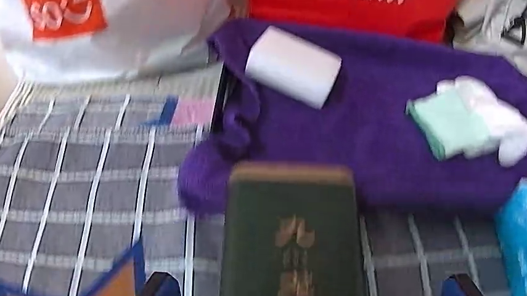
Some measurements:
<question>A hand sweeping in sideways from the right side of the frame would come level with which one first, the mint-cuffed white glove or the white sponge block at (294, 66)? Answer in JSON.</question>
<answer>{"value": "the mint-cuffed white glove"}</answer>
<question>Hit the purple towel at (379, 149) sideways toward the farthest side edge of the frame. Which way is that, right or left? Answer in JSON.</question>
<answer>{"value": "left"}</answer>
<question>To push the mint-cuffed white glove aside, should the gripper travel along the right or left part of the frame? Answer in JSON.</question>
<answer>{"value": "right"}</answer>
